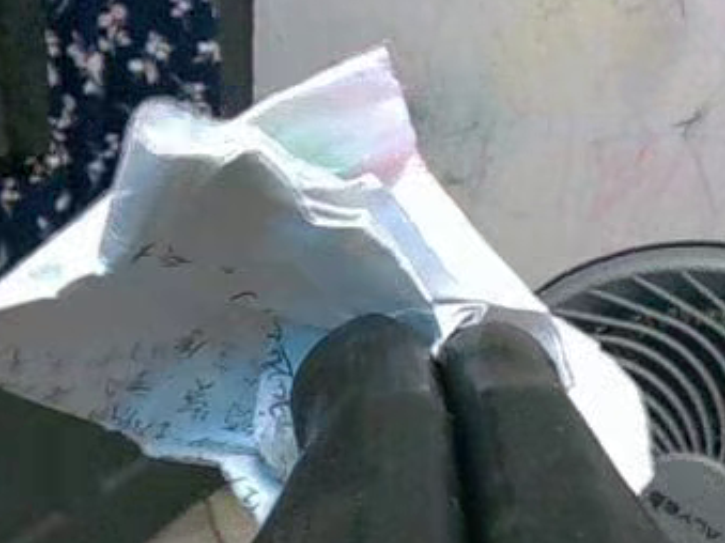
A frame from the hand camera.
Q1. From where this photo was taken, how far away is the crumpled wrapper at column 212, row 293 (mm)? Format: JSON
A1. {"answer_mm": 104}

Q2. Determine whether the spot at column 719, row 383 is located at a distance greater than 200 millimeters from the camera. Format: JSON
A2. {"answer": true}

Q3. How much is the distance from the spot at column 719, row 383 to the crumpled wrapper at column 212, row 293 (mm)? Format: JSON
A3. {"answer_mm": 362}

Q4. Camera distance of the spot at column 674, row 152 (mm)? Format: JSON
A4. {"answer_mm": 1062}

